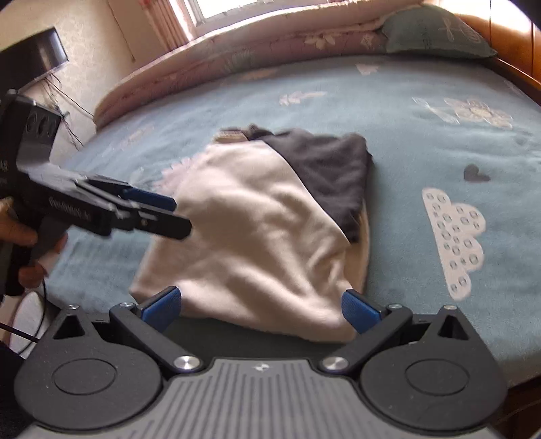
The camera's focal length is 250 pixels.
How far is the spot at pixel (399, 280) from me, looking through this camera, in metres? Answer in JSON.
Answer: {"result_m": 0.188}
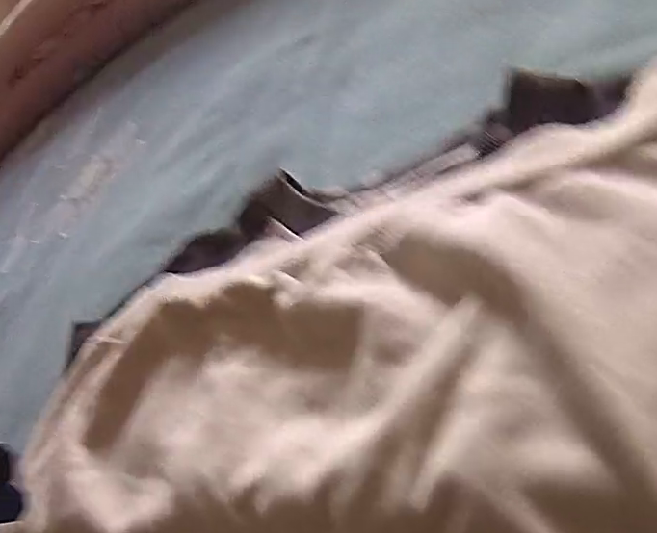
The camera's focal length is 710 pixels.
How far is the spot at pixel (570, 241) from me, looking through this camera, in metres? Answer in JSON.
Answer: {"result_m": 0.221}
